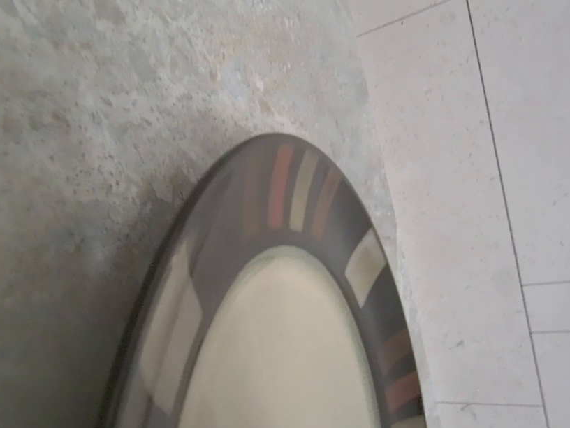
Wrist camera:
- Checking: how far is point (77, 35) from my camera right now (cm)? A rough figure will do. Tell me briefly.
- The z-distance from the camera to point (77, 35) is 11 centimeters.
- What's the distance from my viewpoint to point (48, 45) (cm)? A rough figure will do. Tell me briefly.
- Point (48, 45) is at a depth of 10 centimeters.
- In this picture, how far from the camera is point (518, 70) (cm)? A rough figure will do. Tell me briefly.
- From where the picture was taken, point (518, 70) is about 41 centimeters away.
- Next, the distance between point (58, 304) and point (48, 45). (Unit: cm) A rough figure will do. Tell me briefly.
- Point (58, 304) and point (48, 45) are 6 centimeters apart.
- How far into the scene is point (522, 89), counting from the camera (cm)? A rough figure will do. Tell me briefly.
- Seen from the camera, point (522, 89) lies at a depth of 41 centimeters.
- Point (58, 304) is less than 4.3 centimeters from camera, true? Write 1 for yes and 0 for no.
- 0
